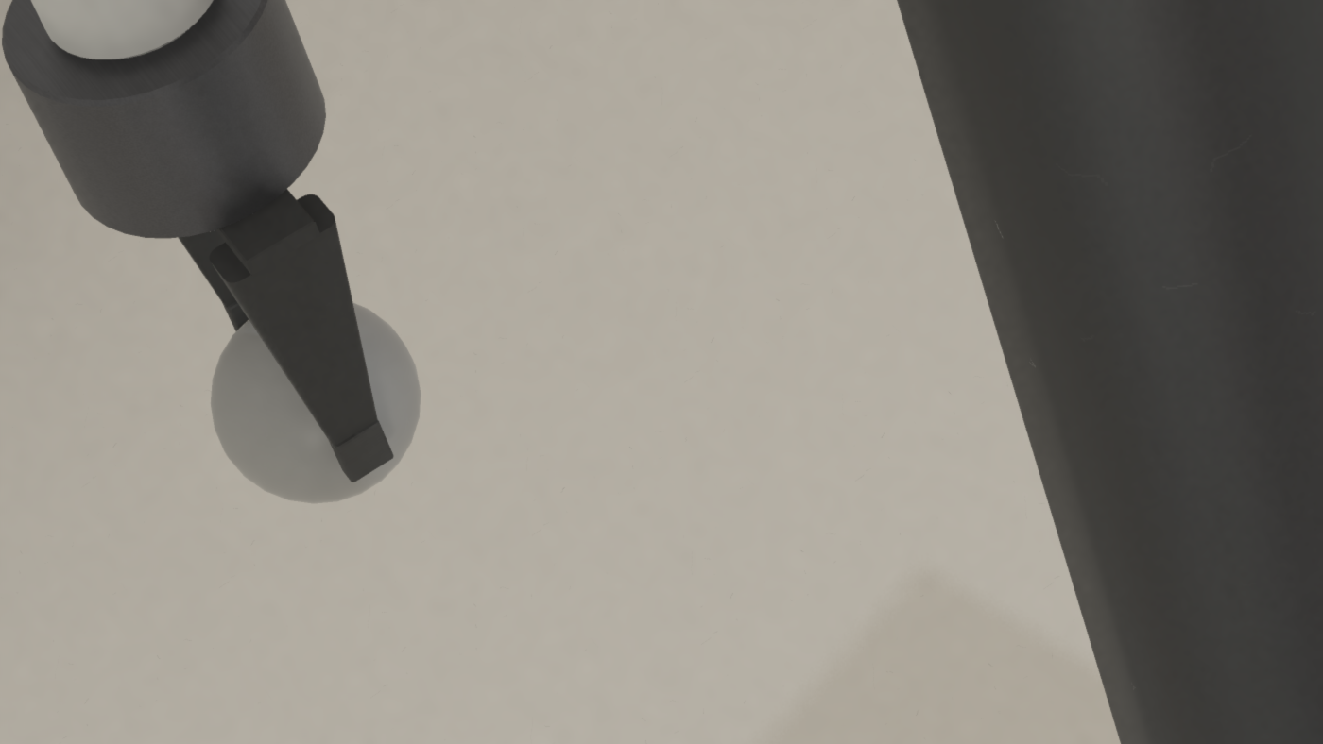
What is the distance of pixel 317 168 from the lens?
91.31 inches

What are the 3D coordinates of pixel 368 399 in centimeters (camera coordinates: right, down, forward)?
(-8.9, 0.8, 82.9)

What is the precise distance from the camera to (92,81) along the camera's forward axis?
2.380 feet

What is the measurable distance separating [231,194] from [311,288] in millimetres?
39

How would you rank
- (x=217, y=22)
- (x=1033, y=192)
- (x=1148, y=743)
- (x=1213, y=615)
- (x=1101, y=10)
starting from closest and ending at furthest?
(x=1101, y=10), (x=1033, y=192), (x=1213, y=615), (x=1148, y=743), (x=217, y=22)

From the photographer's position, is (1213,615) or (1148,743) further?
(1148,743)

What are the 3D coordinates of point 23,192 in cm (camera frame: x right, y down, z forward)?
(-55.5, -15.7, 238.0)

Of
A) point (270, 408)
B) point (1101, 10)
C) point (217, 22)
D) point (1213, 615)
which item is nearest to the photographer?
point (1101, 10)

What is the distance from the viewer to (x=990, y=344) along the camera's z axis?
204.0cm

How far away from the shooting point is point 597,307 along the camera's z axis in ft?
7.051

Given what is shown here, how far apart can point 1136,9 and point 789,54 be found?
1901mm

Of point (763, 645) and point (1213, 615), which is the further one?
point (763, 645)

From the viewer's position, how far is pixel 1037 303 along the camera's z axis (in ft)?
1.497

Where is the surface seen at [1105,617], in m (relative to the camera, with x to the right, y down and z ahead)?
(0.085, 0.047, 0.526)

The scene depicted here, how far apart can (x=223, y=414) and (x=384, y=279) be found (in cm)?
136.7

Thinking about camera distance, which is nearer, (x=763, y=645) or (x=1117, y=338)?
(x=1117, y=338)

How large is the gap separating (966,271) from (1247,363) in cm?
164.9

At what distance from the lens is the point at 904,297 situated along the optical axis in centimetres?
208.7

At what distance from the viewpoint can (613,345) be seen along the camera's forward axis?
2.120 m

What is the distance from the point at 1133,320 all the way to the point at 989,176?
34 millimetres

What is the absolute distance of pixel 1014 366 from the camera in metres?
0.488

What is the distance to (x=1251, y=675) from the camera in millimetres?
511

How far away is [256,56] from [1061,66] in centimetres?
36.9
